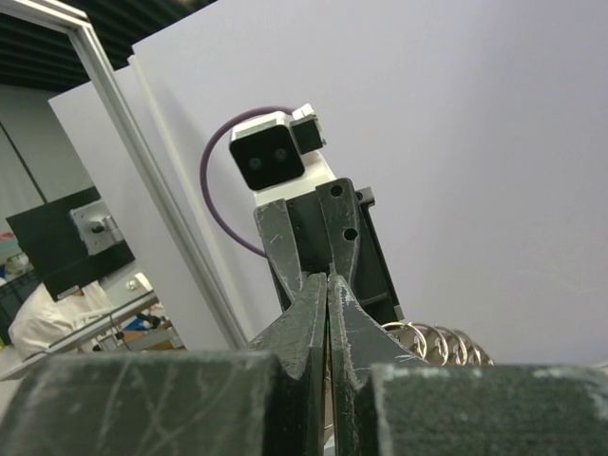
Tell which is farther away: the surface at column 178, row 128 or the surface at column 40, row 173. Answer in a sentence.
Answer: The surface at column 40, row 173 is further.
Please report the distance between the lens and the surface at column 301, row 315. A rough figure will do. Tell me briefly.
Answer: 10cm.
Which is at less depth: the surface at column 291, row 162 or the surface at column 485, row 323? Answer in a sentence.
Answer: The surface at column 291, row 162 is closer.
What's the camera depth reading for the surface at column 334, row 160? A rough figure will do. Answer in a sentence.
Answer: The surface at column 334, row 160 sits about 78cm away.
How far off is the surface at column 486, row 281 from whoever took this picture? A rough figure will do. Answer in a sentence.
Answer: The camera is 79cm from the surface at column 486, row 281.
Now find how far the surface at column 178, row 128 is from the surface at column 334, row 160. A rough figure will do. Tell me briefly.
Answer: approx 31cm
